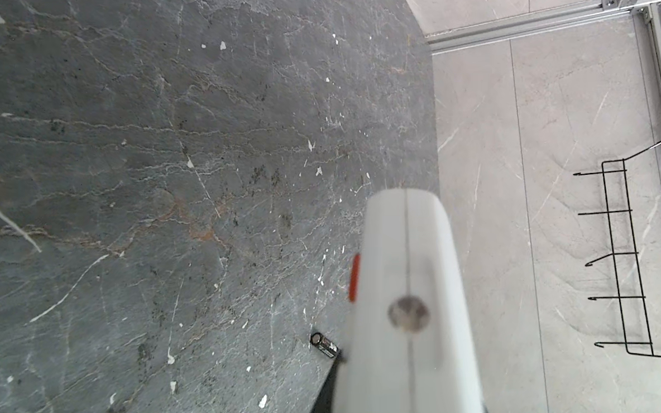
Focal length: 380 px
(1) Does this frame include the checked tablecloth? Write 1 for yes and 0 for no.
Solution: 0
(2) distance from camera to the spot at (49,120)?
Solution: 17.0 cm
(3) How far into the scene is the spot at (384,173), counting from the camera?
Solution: 50.0 cm
